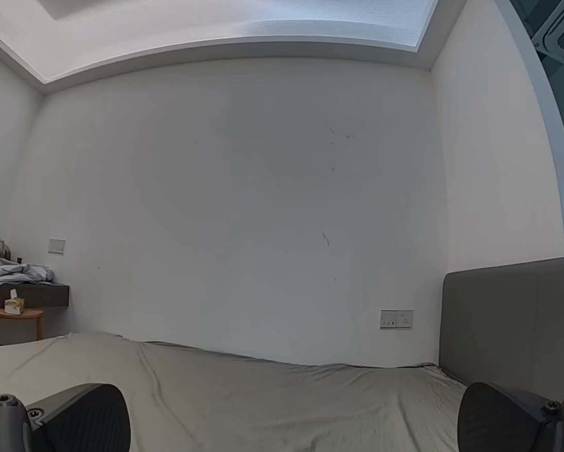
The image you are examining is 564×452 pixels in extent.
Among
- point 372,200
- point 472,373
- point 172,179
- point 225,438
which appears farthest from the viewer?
point 172,179

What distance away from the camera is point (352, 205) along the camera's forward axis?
1.526 meters

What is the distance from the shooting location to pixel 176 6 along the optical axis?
155.6cm

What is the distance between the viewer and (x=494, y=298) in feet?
2.835

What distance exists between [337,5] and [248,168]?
1.263 metres

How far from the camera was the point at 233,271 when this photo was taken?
1512 mm

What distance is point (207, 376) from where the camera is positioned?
105.4 cm

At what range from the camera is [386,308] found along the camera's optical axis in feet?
4.582

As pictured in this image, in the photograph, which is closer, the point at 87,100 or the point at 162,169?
the point at 162,169

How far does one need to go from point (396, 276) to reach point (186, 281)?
1127mm

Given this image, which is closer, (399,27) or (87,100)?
(399,27)

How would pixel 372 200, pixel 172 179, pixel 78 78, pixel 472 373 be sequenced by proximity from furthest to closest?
1. pixel 78 78
2. pixel 172 179
3. pixel 372 200
4. pixel 472 373

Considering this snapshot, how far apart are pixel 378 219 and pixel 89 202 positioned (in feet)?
5.970

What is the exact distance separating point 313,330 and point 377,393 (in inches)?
20.01

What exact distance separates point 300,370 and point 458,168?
131.5 centimetres

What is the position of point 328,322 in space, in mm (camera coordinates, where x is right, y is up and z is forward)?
(237, -488, 1412)

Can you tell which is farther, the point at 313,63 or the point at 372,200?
the point at 313,63

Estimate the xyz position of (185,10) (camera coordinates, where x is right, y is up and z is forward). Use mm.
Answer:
(-678, 1495, 1598)

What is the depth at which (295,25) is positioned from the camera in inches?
66.96

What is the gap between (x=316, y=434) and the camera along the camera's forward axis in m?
0.647

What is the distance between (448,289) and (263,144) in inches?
50.35

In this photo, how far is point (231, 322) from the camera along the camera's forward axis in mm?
1458

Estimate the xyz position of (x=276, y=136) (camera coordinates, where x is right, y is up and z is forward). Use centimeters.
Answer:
(-3.7, 51.9, 165.2)
